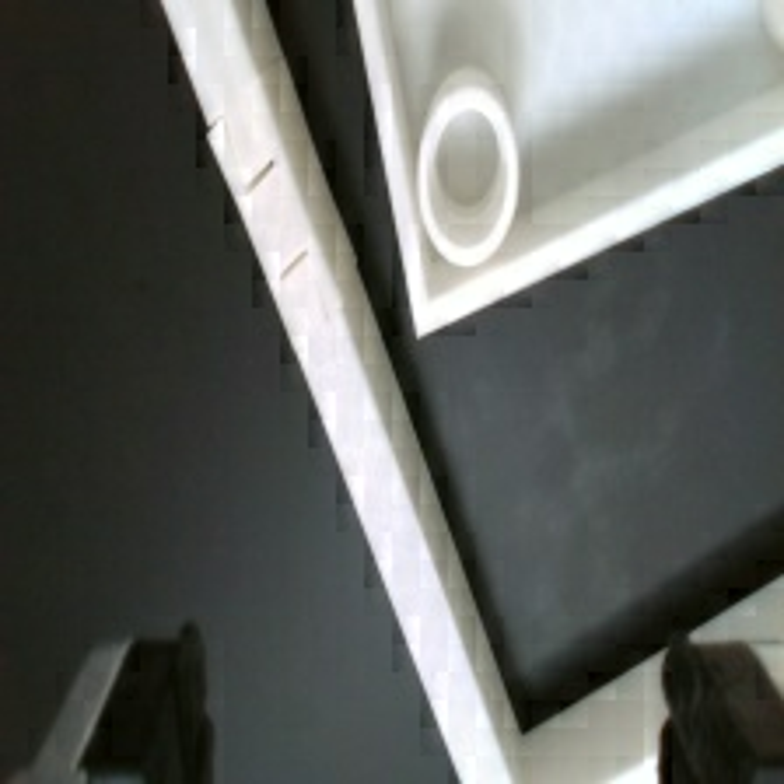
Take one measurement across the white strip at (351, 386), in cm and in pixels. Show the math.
Real size ≈ 3.2 cm
Endpoints: (316, 399), (392, 372)
Apparent size = sqrt((392 - 316)^2 + (399 - 372)^2) = 81 px
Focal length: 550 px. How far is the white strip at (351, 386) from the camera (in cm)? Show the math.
Depth = focal length * real size / apparent size = 550 * 3.2 / 81 = 21.7 cm
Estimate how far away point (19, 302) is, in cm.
23.9
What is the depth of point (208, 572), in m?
0.261
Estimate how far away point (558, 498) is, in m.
0.233
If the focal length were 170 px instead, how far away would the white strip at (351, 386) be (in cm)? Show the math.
Depth = focal length * real size / apparent size = 170 * 3.2 / 81 = 6.7 cm
